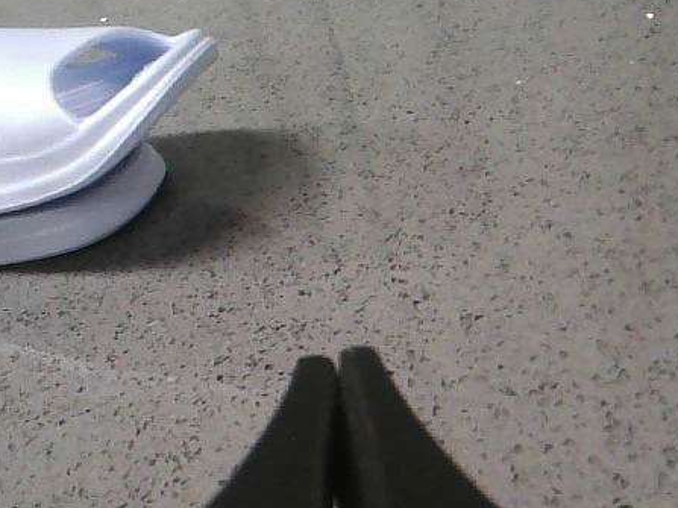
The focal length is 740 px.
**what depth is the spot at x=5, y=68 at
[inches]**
10.9 inches

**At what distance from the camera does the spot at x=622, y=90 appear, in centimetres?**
31.4 centimetres

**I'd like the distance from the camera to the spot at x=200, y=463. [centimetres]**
23.3 centimetres

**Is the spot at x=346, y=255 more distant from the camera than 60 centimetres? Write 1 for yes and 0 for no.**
0

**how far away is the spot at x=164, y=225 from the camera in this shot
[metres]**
0.333 metres

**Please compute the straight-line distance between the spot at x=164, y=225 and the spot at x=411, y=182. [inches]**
4.4 inches

